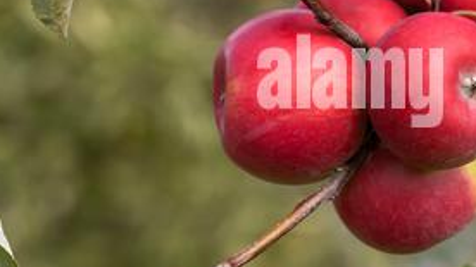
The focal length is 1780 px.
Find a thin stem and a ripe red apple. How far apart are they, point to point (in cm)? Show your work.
Thin stem: pixel (223, 266), depth ≈ 74.7 cm
Ripe red apple: pixel (287, 123), depth ≈ 78.3 cm
Offset in the image plane ≈ 6.5 cm
Depth offset = 78.3 - 74.7 = 3.6 cm
Straight-line distance = √(offset in the image plane² + depth offset²) = √(6.5² + 3.6²) = 7.4 cm
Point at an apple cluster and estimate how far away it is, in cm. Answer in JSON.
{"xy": [400, 154], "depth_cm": 77.9}
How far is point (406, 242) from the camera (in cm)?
82.9
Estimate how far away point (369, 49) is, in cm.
79.1
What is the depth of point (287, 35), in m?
0.789
